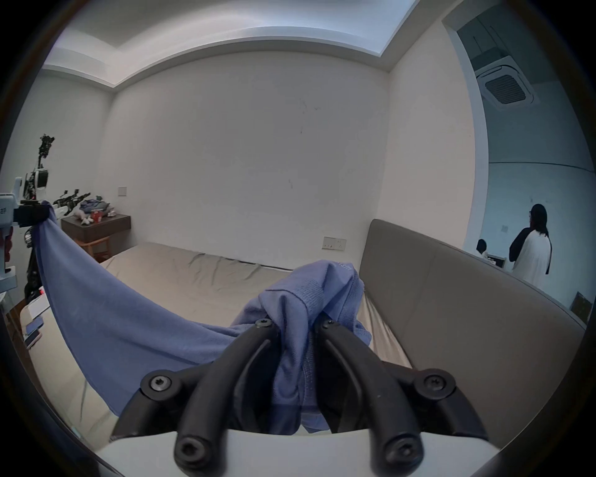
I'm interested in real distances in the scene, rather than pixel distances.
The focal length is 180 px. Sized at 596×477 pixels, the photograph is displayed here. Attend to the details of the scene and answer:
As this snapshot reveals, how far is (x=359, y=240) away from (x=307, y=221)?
42.2 cm

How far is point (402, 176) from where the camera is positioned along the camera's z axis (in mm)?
911

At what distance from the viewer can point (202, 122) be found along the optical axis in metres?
1.096

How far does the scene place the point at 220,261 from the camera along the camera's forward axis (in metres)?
1.290

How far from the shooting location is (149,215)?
4.140 feet

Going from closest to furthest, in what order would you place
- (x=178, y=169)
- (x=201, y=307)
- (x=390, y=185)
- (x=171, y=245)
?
1. (x=201, y=307)
2. (x=390, y=185)
3. (x=178, y=169)
4. (x=171, y=245)

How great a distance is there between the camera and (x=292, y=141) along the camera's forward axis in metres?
1.139

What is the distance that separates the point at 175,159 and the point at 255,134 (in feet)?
2.378

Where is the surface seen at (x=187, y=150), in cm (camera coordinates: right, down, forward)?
(-90.7, -72.5, 114.6)

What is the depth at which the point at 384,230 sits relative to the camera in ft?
3.228

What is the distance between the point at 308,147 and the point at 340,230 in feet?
2.144

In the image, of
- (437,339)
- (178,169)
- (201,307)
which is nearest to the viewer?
(437,339)

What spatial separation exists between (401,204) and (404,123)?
568 mm

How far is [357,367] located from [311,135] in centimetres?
133.4

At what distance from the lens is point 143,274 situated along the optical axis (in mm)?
823

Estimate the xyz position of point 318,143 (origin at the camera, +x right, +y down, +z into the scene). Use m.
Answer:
(0.146, -0.682, 1.138)

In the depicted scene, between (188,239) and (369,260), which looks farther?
(188,239)

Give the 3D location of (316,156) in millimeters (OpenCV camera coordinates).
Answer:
(131, -585, 1160)

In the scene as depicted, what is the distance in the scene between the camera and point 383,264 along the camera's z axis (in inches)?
36.59

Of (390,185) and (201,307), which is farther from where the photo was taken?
(390,185)

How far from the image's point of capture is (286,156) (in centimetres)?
116.4

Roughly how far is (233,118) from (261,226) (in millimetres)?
882

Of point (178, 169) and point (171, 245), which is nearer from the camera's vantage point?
point (178, 169)
